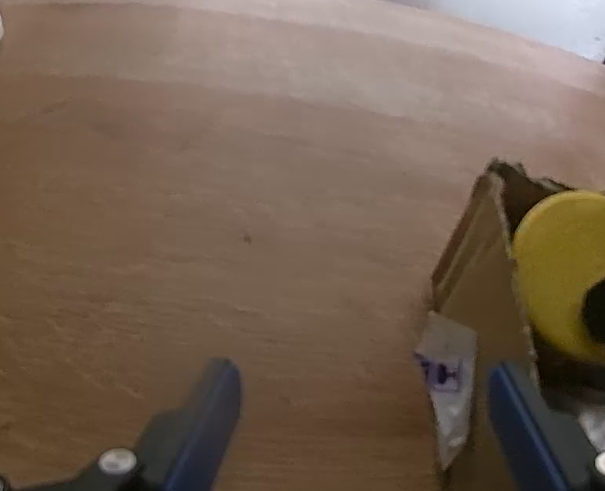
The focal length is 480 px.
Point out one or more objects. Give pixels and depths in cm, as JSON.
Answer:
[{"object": "yellow lid", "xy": [583, 256], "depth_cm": 12.9}, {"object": "wooden table", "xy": [129, 252], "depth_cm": 18.9}, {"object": "white label", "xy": [445, 378], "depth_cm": 14.5}]

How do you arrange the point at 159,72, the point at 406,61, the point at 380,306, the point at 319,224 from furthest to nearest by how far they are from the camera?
the point at 406,61 → the point at 159,72 → the point at 319,224 → the point at 380,306

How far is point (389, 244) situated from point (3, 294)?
6.61 inches

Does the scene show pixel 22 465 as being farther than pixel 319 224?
No

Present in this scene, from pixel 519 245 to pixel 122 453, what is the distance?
0.119 m

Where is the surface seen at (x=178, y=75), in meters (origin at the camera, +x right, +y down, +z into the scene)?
(-0.074, -0.098, 0.261)

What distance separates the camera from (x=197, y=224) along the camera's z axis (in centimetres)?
20.2

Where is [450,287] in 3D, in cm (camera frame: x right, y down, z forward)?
(5.4, 1.5, 17.0)

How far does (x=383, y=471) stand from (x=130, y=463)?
102 millimetres

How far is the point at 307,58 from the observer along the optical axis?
0.951 ft

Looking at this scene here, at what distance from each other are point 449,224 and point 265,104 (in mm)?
118

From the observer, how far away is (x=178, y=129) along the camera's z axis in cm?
23.4

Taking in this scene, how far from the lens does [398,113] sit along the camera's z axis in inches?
10.63

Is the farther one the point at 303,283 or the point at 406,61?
the point at 406,61

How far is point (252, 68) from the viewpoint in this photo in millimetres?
275

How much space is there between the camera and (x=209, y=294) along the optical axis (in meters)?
0.183

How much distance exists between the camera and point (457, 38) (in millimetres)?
346

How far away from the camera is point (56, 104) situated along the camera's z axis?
0.234 metres
